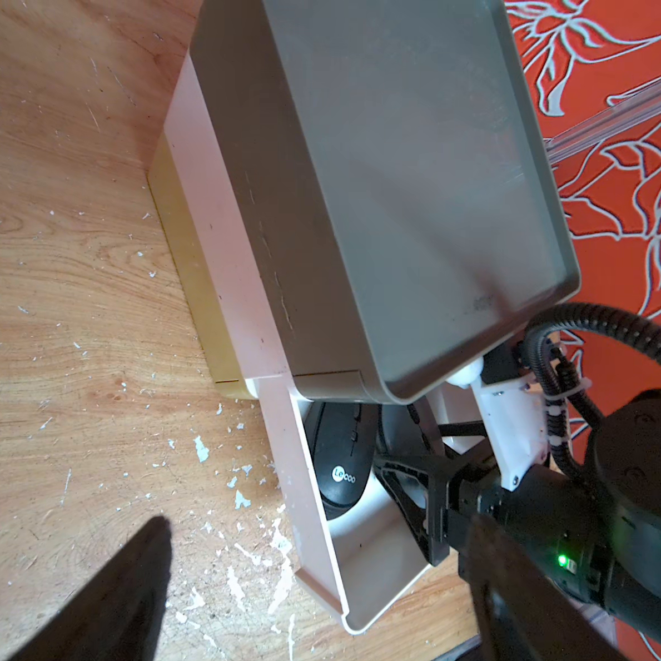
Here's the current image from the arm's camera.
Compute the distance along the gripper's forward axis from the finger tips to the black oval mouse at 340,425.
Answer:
148 mm
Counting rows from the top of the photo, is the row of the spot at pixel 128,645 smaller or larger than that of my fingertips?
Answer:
Larger
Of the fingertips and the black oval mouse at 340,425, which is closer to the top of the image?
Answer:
The black oval mouse at 340,425
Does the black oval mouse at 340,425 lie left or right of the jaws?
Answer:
Right
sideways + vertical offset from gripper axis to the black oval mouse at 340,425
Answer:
Right: 16 mm, down: 95 mm
